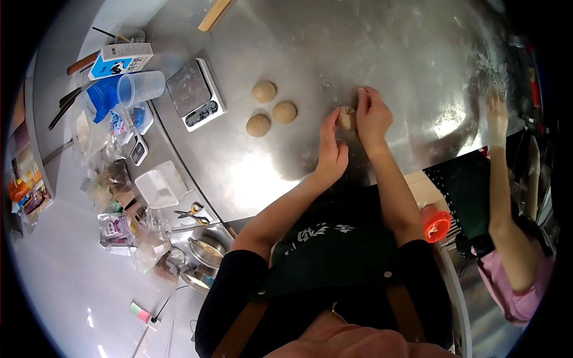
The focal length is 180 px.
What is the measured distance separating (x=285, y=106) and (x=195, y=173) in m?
0.373

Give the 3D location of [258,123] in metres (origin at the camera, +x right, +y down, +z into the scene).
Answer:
(-0.060, -0.129, 0.399)

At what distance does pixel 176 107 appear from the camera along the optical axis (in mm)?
410

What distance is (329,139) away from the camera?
334mm

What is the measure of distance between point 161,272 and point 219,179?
79.8 cm

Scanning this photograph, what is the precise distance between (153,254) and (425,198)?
1.944 m

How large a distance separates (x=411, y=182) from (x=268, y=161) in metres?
1.264

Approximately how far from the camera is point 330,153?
0.336 meters

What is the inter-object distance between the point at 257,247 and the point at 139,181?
22.30 inches

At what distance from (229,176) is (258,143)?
147mm

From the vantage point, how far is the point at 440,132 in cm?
33.8

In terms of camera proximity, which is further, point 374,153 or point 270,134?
point 270,134

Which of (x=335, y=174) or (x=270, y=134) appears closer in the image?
(x=335, y=174)

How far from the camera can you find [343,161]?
1.134ft

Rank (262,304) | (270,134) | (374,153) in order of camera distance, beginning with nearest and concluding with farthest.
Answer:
(262,304), (374,153), (270,134)

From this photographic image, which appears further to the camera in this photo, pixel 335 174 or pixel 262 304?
pixel 335 174

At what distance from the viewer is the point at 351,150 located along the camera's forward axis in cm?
42.9

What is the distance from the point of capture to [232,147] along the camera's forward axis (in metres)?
0.486

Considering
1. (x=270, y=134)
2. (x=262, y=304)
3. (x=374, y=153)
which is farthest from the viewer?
(x=270, y=134)

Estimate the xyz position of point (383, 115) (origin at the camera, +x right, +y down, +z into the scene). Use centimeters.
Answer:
(19.1, -12.7, 30.1)

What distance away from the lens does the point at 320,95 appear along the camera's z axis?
1.252ft

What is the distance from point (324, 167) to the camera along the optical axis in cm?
35.0

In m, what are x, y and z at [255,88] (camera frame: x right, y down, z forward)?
(-0.064, -0.199, 0.358)
